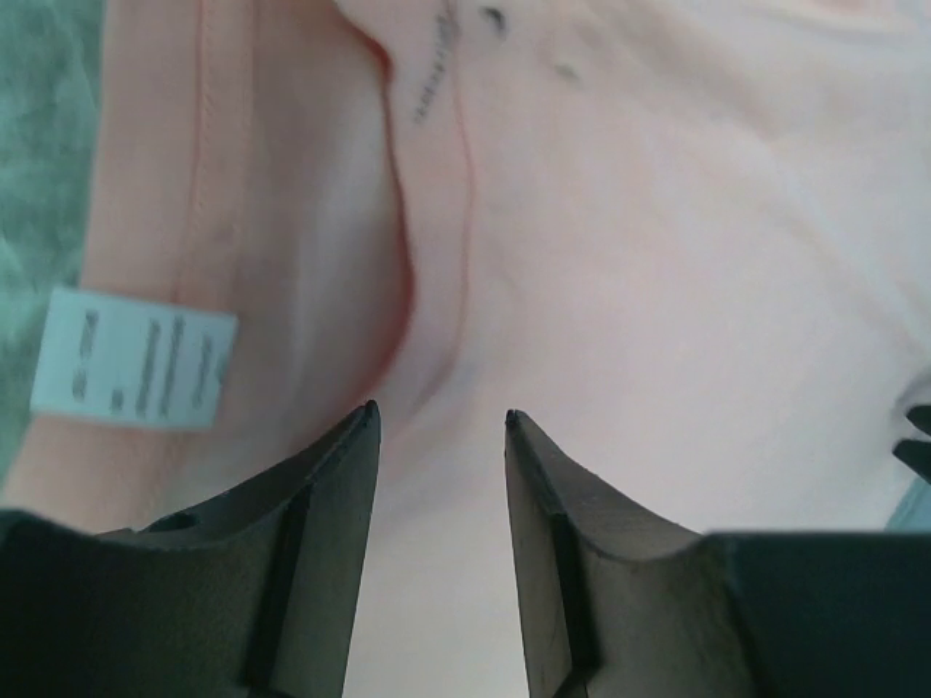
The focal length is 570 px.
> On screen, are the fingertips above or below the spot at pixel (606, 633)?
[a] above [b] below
[a]
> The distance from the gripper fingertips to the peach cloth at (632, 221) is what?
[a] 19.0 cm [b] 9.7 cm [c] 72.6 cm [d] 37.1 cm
[b]
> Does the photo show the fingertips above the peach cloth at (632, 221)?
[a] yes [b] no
[b]
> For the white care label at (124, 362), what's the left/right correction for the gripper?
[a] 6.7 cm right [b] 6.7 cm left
[b]
